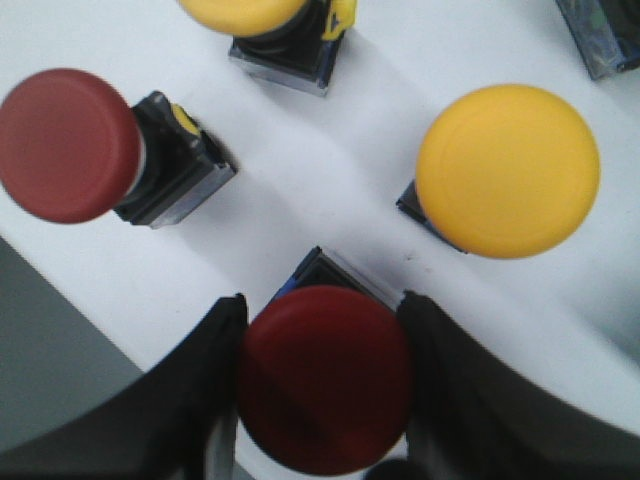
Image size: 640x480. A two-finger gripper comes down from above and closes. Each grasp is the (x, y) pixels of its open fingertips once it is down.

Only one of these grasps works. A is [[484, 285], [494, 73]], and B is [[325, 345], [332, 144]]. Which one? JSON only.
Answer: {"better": "A", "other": "misses"}

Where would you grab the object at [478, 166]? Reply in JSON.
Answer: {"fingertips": [[445, 73], [520, 287]]}

